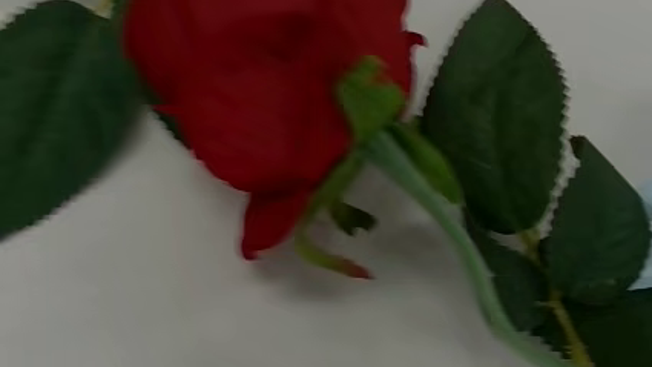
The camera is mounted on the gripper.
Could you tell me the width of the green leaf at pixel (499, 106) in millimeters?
39

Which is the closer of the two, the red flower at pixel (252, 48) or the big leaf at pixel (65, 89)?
red flower

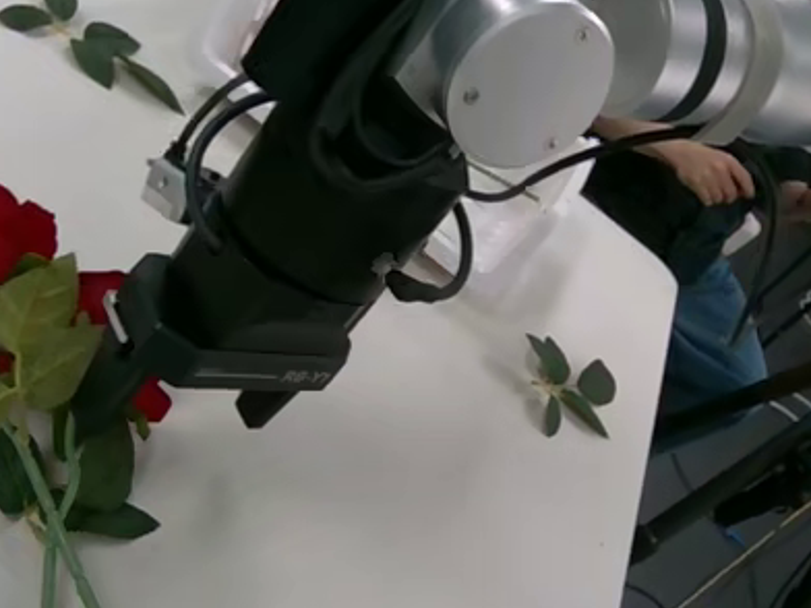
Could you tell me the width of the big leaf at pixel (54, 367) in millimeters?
30

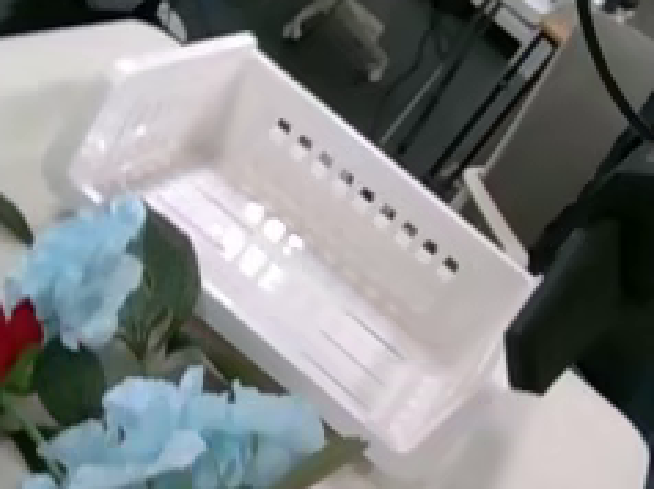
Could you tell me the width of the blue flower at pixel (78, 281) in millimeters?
65

